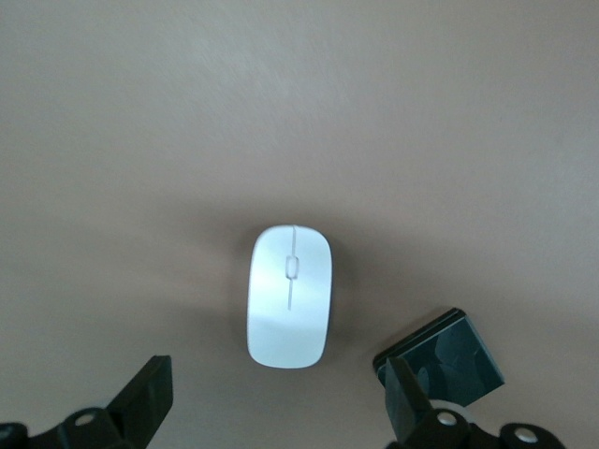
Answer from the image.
**Question:** Give the true size of the mouse along its longest axis.
**Answer:** around 112 millimetres

**Question:** Let's figure out how wide the mouse is.
**Answer:** around 60 millimetres

